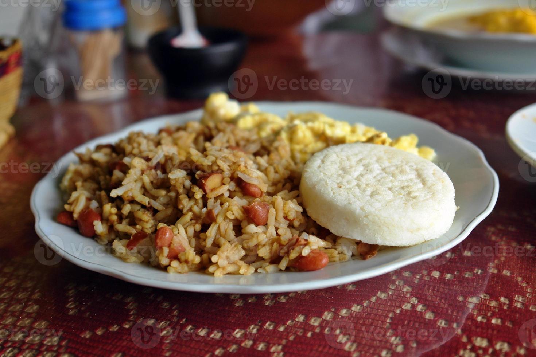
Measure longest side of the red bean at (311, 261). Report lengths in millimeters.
18 millimeters

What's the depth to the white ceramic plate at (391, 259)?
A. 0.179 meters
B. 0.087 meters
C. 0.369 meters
C

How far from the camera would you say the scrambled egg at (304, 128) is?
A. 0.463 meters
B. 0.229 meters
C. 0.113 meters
A

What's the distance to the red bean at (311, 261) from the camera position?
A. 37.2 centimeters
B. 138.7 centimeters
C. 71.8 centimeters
A

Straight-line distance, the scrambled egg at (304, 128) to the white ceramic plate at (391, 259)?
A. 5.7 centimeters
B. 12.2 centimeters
B

